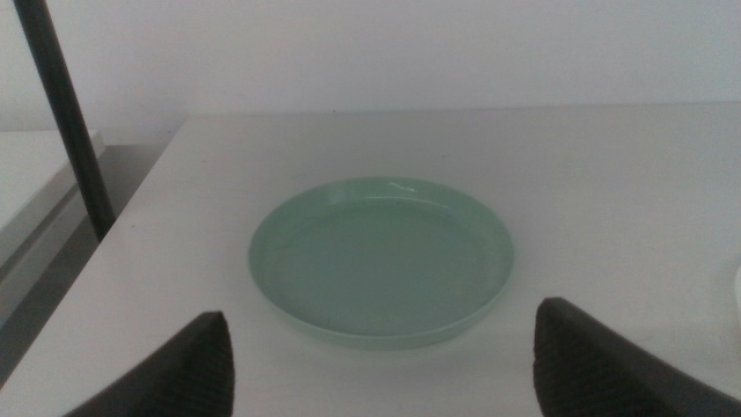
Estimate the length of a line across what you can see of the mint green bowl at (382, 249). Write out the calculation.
Actual size ≈ 18.3 cm
Edge pixels: (249, 262), (512, 262)
Size in the image = 512 − 249 = 263 px
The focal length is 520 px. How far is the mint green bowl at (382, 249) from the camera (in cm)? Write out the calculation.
Distance = focal length × actual size ÷ size in the image = 520 × 18.3 ÷ 263 = 36.2 cm
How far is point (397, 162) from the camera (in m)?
0.524
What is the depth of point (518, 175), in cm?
49.6
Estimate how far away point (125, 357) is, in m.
0.309
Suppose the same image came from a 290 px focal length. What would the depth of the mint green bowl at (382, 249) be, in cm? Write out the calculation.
Distance = focal length × actual size ÷ size in the image = 290 × 18.3 ÷ 263 = 20.2 cm
